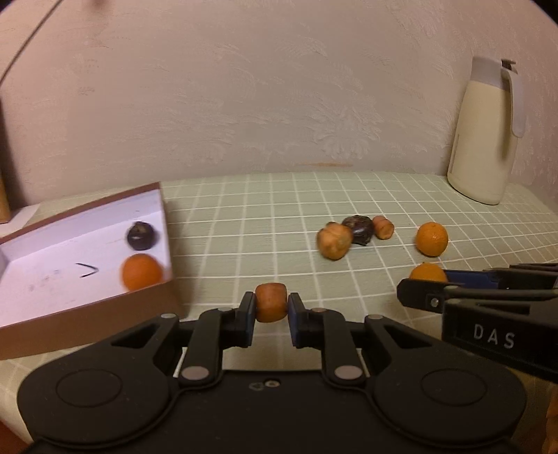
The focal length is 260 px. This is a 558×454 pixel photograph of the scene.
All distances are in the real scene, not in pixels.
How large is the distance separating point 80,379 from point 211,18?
46.0 centimetres

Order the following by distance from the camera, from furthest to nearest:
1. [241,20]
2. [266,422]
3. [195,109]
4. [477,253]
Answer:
1. [195,109]
2. [241,20]
3. [477,253]
4. [266,422]

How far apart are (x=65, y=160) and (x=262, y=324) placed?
0.53m

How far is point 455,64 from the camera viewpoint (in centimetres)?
32.7

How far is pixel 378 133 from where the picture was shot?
0.42 meters

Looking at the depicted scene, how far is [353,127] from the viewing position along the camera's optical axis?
1.370 ft

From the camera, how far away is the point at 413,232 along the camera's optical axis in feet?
0.97

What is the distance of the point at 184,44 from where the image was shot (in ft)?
1.05

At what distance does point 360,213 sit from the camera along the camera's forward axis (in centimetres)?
33.0

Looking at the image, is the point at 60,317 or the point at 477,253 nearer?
the point at 60,317

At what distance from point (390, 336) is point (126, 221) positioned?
358 mm

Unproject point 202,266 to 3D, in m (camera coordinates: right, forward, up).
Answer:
(-0.074, 0.258, -0.031)

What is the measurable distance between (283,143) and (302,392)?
1.406ft

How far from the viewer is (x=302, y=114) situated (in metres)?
0.40

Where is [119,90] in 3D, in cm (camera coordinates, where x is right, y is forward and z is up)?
(-27.5, 34.7, 25.8)

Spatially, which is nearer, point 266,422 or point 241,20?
point 266,422

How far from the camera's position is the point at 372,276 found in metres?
0.24

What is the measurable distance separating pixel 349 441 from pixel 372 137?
1.569 ft

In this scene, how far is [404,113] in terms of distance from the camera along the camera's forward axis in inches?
15.67

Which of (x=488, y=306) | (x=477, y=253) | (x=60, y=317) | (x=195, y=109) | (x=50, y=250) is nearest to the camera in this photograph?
(x=488, y=306)

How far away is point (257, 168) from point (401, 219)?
26.5cm

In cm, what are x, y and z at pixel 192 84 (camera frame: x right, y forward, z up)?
(-13.5, 36.2, 25.0)

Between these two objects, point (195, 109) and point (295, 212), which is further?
point (195, 109)
